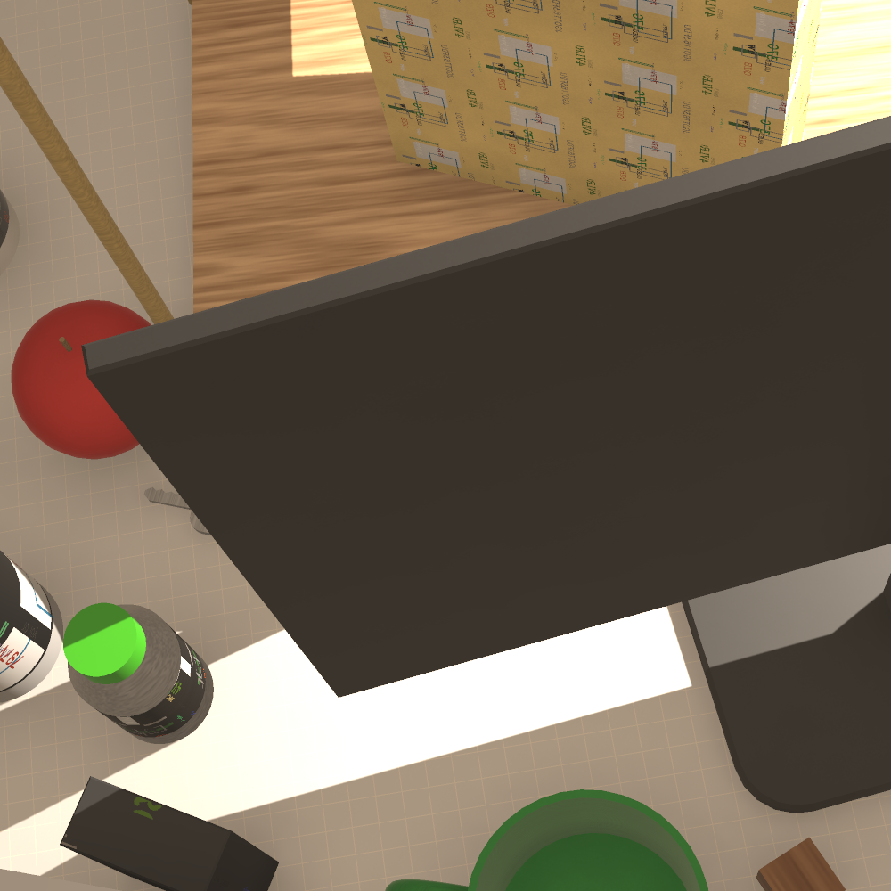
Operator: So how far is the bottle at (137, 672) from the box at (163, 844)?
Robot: 7.2 cm
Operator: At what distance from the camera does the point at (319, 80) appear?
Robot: 86.0 cm
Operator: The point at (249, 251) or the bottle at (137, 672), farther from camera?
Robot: the point at (249, 251)
